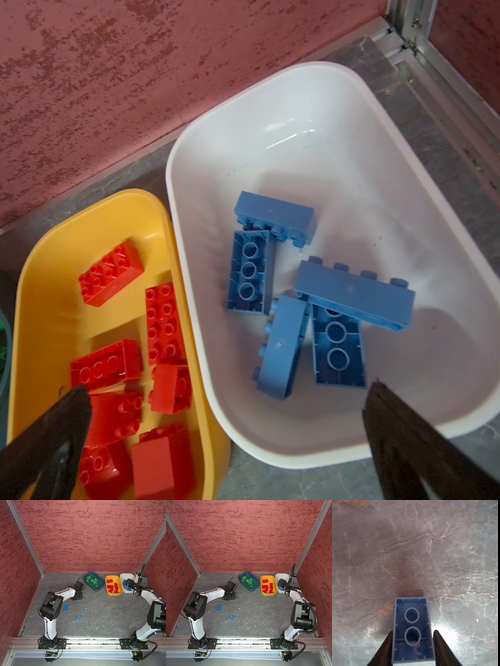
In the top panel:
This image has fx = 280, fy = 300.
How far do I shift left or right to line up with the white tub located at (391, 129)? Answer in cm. Right by 11 cm
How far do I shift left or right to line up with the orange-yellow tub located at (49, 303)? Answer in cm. Left by 17 cm
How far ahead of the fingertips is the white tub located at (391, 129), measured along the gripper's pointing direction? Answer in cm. 13 cm
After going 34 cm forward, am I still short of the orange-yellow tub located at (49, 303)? No
